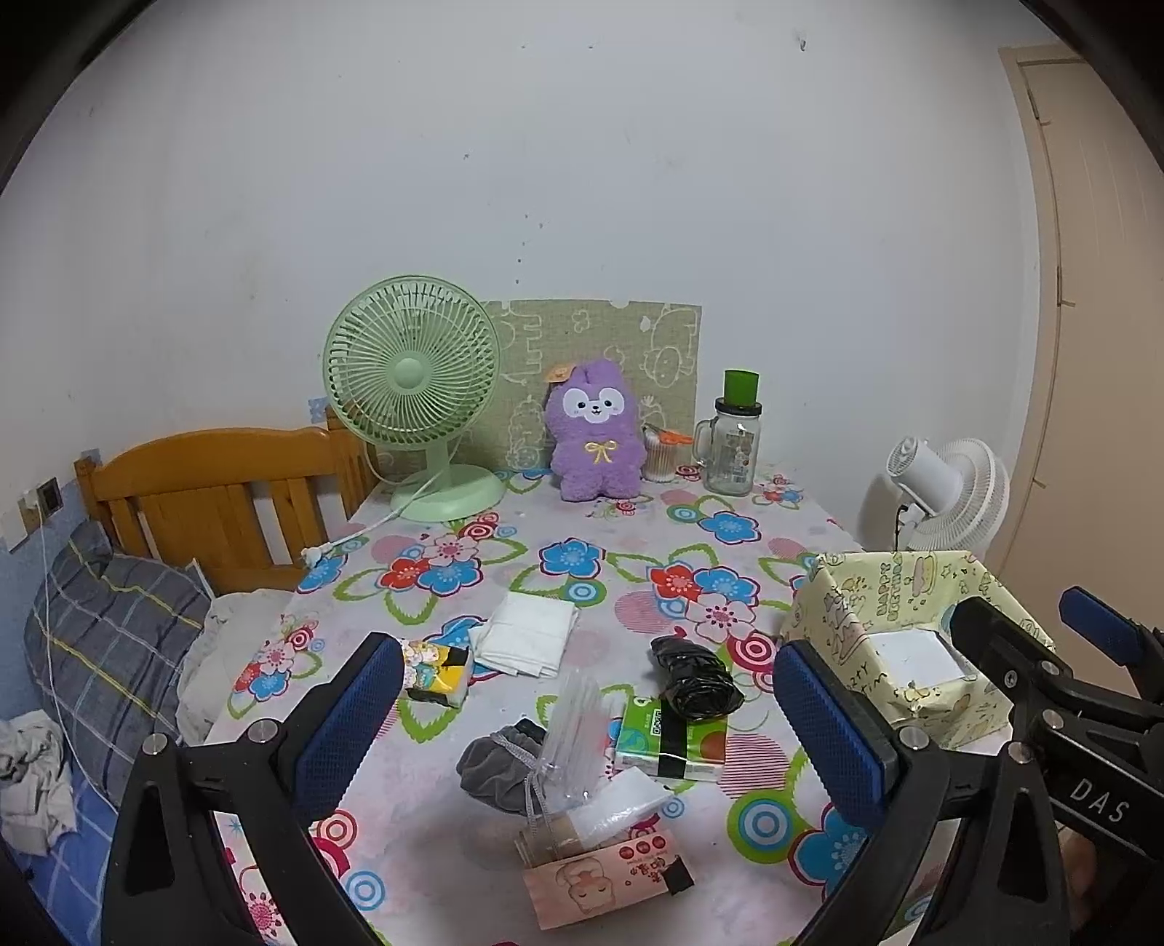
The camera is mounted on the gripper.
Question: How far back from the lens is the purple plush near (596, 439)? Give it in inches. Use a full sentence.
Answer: The purple plush near (596, 439) is at a depth of 25.1 inches.

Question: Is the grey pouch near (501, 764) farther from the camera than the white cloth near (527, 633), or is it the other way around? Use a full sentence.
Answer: Of the pair the grey pouch near (501, 764) and the white cloth near (527, 633), the one farther out is the white cloth.

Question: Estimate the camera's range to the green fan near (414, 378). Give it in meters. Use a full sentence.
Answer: From the viewpoint of this photo, the green fan near (414, 378) is 0.466 meters away.

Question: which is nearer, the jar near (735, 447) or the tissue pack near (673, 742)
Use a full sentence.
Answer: Of the jar near (735, 447) and the tissue pack near (673, 742), nearest the camera position is the tissue pack.

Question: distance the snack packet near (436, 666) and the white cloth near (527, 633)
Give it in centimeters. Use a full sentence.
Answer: Measured point to point, the snack packet near (436, 666) and the white cloth near (527, 633) are 8.2 centimeters apart.

